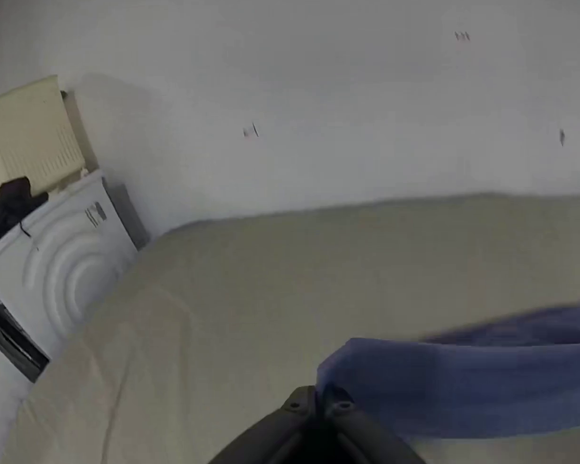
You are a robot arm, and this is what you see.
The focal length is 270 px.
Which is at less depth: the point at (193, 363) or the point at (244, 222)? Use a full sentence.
Comparing the point at (193, 363) and the point at (244, 222), the smaller distance from the camera belongs to the point at (193, 363).

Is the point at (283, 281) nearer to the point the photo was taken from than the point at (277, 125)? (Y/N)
Y

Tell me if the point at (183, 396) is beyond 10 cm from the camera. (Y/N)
Y

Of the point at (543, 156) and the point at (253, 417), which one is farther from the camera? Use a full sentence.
Seen from the camera, of the point at (253, 417) and the point at (543, 156) the further one is the point at (543, 156).

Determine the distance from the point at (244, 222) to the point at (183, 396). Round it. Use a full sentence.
Going straight from the point at (244, 222) to the point at (183, 396) covers 58 cm.

